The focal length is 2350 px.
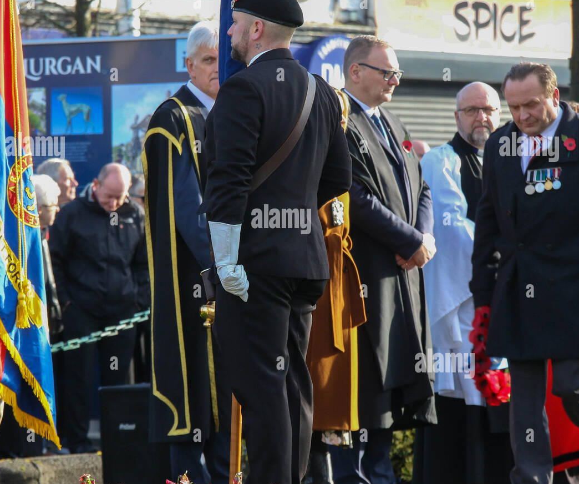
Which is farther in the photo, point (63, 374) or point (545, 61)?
point (545, 61)

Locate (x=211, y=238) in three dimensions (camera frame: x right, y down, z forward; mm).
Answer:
(-297, -12, 8960)

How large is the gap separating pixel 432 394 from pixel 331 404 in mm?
780

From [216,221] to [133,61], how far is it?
1380 centimetres

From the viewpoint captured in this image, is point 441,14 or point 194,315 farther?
point 441,14

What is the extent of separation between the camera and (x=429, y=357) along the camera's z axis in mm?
12228

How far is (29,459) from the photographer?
13.4m

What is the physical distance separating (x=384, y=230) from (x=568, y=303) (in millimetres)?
1022

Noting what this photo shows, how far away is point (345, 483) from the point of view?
11648mm

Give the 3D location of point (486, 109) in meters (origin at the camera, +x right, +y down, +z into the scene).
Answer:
(1.17, -0.79, 14.00)

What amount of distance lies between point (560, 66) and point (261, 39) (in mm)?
29751

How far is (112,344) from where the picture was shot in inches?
706

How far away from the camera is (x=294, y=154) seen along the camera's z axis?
9329 millimetres

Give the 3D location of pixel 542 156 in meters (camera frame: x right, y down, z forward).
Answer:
(1.26, -0.43, 11.71)

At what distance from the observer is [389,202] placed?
1214cm

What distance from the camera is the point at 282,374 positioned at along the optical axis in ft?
29.9

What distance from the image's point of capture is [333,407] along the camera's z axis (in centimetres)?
1148

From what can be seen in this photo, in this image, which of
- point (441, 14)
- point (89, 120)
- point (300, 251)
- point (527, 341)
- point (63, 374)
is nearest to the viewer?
point (300, 251)

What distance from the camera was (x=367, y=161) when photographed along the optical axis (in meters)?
12.0

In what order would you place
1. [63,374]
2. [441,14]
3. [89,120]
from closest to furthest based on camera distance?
[63,374] → [89,120] → [441,14]

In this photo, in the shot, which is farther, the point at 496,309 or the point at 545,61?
the point at 545,61

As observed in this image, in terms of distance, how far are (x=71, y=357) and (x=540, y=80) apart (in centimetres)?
678

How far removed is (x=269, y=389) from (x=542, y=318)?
2.78m
